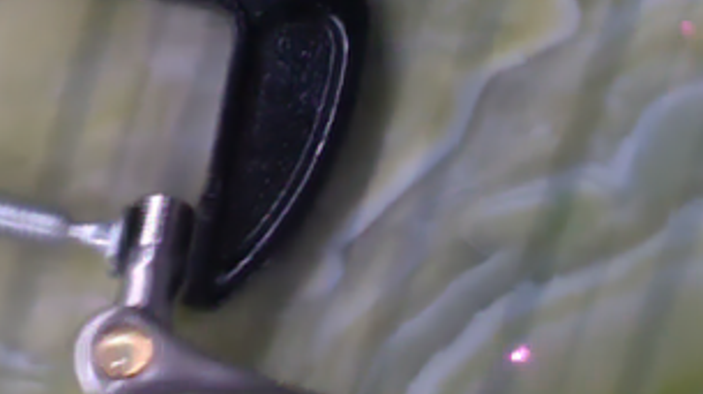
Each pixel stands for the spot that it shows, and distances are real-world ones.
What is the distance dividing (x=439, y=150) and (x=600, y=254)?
2.41 inches

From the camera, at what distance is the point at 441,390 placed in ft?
1.15

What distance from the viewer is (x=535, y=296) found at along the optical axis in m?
0.35

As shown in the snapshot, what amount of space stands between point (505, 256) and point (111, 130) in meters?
0.13

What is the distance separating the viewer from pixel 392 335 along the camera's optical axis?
1.138ft

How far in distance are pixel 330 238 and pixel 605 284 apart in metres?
0.09

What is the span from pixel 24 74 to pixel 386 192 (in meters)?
0.12

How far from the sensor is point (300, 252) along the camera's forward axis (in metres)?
0.34

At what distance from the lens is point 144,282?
306 mm

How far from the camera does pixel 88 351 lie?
268 millimetres

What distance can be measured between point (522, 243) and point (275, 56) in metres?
0.10

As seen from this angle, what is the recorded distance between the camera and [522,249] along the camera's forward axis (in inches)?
13.67

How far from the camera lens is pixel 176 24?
33.3 centimetres

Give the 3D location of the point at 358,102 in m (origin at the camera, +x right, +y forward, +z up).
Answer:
(0.002, 0.339, 0.031)

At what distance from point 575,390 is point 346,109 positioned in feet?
0.39

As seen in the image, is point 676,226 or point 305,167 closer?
point 305,167

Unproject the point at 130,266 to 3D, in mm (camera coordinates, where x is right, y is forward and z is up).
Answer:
(-67, 310, -21)

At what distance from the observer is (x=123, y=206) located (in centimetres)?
33.7

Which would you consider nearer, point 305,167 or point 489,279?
point 305,167

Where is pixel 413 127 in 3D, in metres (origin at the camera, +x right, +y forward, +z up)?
(0.020, 0.341, 0.022)

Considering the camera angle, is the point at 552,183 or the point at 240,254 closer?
the point at 240,254
